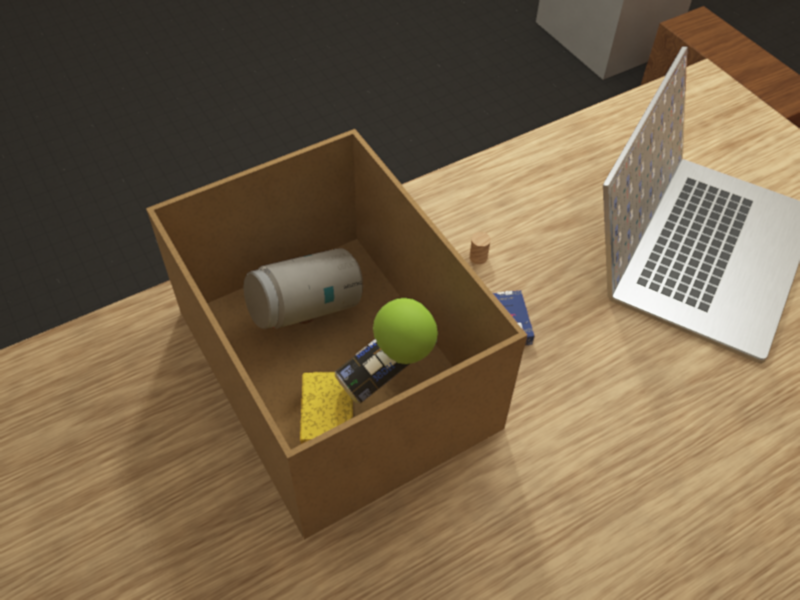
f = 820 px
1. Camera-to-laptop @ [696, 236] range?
Looking through the camera, the laptop @ [696, 236] is about 1.30m away.
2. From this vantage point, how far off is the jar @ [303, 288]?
The jar @ [303, 288] has a depth from the camera of 1.10m.
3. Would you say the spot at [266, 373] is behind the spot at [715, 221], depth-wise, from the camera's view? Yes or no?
No.
